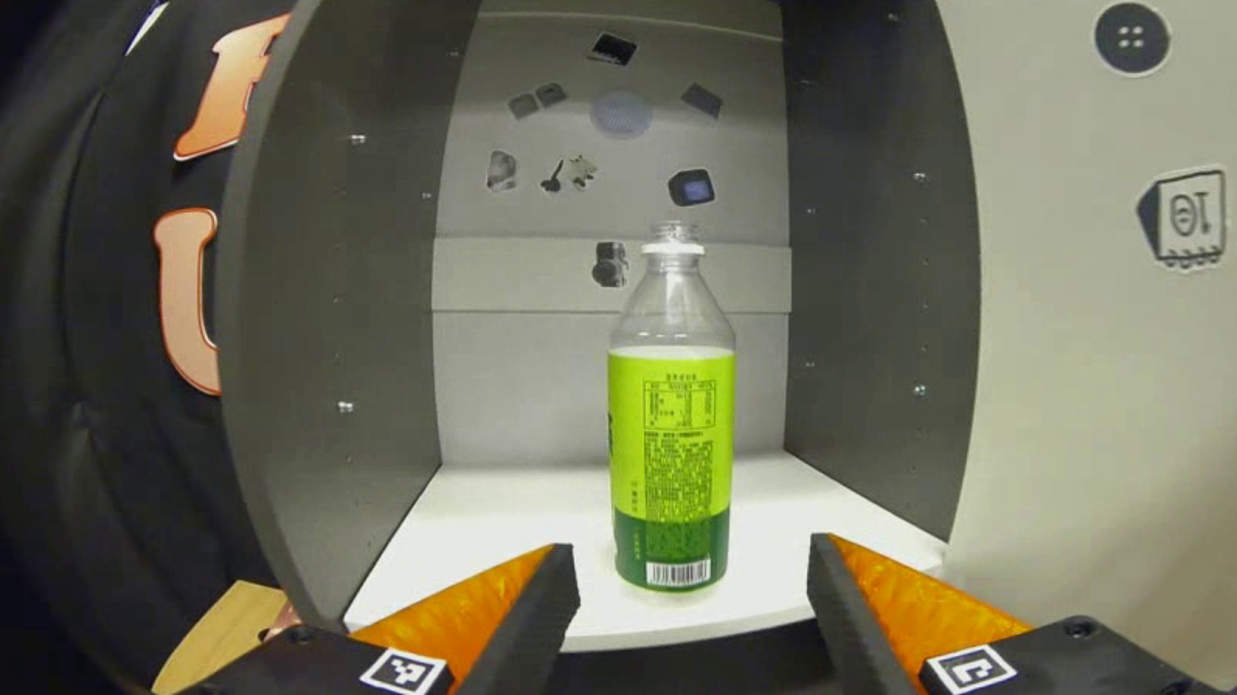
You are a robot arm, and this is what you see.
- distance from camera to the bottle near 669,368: 22.0 cm
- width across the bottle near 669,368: 6.0 cm
